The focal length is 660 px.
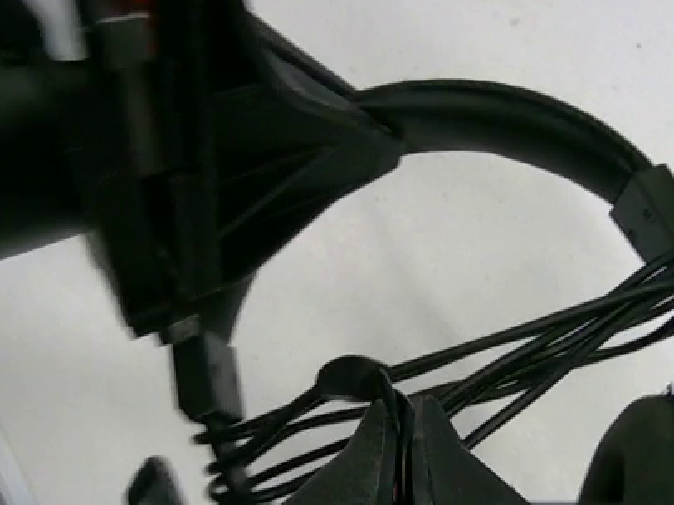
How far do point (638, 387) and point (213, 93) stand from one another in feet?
1.282

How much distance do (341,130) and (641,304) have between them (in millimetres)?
99

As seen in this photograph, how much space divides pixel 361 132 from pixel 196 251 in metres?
0.059

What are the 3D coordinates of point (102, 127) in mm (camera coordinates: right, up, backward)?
(-41, 22, -120)

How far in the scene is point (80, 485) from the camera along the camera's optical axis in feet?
1.383

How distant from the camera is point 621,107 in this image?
0.480 meters

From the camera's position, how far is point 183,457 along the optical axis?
42.3 cm

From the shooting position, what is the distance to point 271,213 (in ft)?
0.619

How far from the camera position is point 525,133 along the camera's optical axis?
0.194 meters

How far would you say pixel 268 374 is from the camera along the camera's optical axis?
0.436 m

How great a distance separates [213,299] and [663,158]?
1.342ft

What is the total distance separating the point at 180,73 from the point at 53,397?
0.375 metres

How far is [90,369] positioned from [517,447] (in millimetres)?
286

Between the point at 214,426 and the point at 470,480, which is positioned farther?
the point at 214,426

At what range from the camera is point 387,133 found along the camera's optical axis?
200mm

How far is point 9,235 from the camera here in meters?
0.131

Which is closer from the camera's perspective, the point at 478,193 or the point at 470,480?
the point at 470,480

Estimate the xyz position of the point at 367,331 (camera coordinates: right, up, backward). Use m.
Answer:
(0.021, -0.054, -0.441)

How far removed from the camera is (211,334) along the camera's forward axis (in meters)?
0.186

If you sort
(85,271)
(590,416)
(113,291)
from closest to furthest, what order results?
(113,291) < (590,416) < (85,271)

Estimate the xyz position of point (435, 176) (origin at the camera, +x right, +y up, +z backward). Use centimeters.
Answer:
(7.2, 5.4, -46.9)

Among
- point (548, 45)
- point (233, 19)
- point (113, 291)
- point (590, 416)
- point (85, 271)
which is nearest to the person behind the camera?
point (233, 19)

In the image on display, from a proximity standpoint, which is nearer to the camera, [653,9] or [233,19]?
[233,19]
